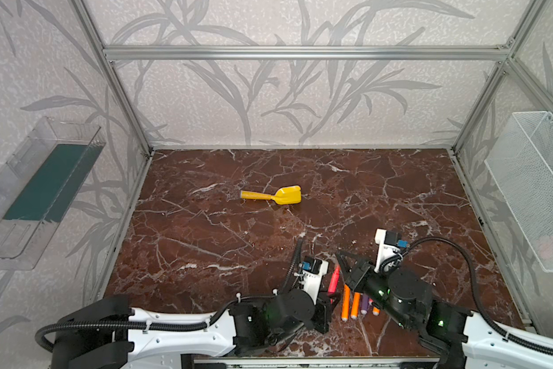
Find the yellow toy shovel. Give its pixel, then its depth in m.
(288, 194), 1.099 m
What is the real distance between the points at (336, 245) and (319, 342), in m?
0.276
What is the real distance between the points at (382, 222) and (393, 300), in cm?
47.8
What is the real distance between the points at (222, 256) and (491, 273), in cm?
77.3
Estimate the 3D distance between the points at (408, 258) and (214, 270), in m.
0.566
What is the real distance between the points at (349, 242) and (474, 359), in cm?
42.6
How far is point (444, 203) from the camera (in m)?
1.082
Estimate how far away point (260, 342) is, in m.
0.579
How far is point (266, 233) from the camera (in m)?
1.008
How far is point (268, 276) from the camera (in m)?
0.921
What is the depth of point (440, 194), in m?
1.109
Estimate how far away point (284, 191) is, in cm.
109.6
